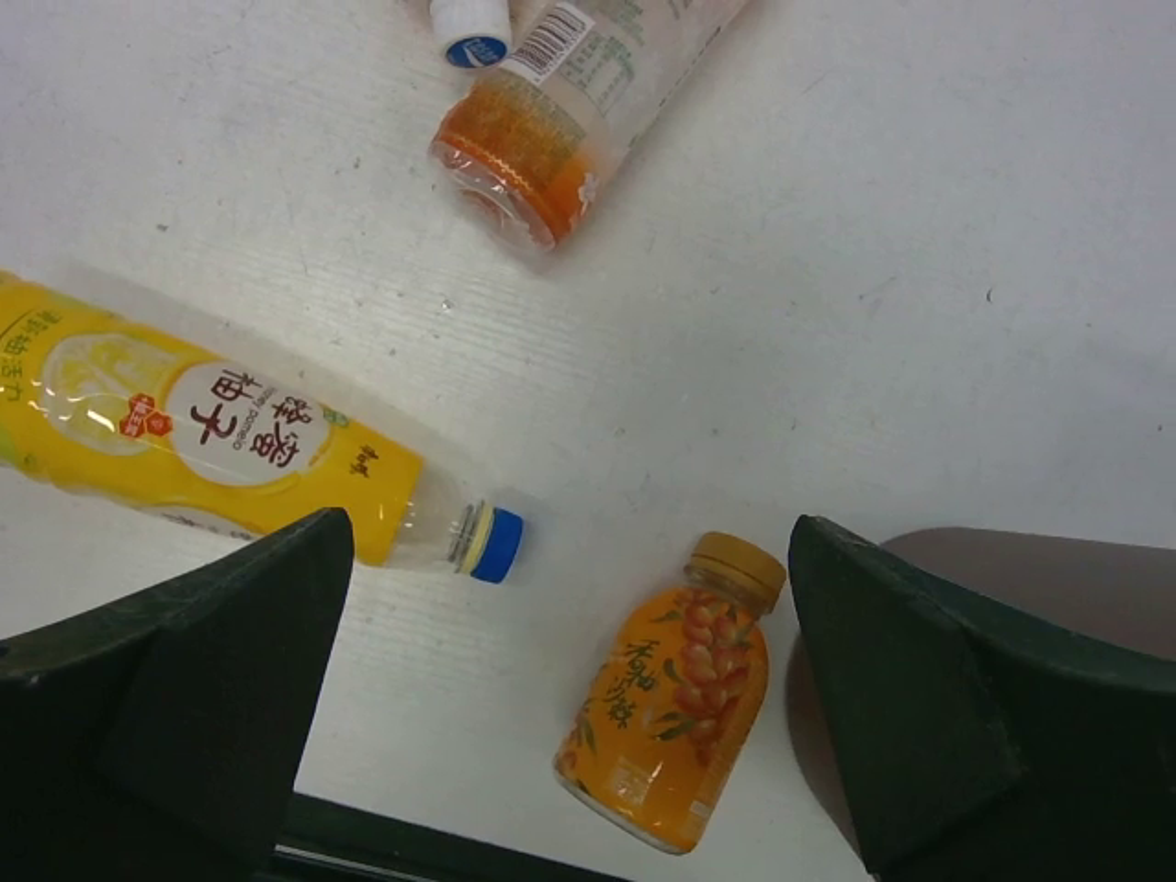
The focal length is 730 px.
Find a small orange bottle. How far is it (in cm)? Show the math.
Position in the image: (677, 689)
Opposite edges: (616, 821), (750, 545)
Size in pixels = √((750 − 616)² + (821 − 545)²) = 307 px
True size ≈ 11.6 cm
Depth = focal length × true size / size in pixels = 730 × 11.6 / 307 = 27.6 cm
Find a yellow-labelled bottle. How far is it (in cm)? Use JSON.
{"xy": [203, 432], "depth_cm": 25.1}
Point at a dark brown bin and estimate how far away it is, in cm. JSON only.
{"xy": [1029, 570], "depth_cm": 25.0}
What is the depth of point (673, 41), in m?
0.27
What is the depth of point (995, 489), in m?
0.34
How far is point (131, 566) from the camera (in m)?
0.30
